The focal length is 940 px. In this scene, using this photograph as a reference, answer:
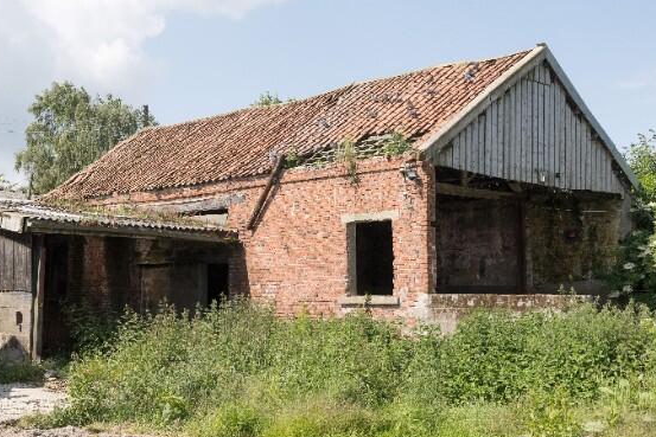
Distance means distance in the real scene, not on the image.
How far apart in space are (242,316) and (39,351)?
13.3 feet

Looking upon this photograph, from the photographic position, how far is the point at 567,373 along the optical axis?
34.4 ft

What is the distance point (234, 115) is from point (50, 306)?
6.72 metres

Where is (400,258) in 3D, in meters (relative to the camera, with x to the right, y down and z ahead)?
(1.13, 0.63, 14.75)

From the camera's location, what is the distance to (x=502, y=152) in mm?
16105

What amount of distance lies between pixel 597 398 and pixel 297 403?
10.7 feet

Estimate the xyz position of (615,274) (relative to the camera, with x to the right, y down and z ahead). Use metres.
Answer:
(5.33, 1.03, 17.43)

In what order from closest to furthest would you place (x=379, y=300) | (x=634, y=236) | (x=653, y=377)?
(x=653, y=377) → (x=379, y=300) → (x=634, y=236)

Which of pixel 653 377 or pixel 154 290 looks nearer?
pixel 653 377

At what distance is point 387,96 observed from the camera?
17.8 meters

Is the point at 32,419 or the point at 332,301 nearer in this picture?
the point at 32,419

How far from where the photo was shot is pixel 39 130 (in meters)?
40.2

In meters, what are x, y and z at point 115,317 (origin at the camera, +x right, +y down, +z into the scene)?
(-3.87, 1.81, 17.35)

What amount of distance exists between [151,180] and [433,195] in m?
8.22

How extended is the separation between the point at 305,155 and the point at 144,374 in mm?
5978

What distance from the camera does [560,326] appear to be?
11259mm

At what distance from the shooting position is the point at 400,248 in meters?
14.8

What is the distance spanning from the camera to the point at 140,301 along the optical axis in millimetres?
18307

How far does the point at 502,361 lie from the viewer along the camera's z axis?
11138 mm

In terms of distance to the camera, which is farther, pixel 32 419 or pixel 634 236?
pixel 634 236

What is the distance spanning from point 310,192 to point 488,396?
6440 mm

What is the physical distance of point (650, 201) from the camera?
727 inches

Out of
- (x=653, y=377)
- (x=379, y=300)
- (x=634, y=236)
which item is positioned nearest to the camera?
(x=653, y=377)
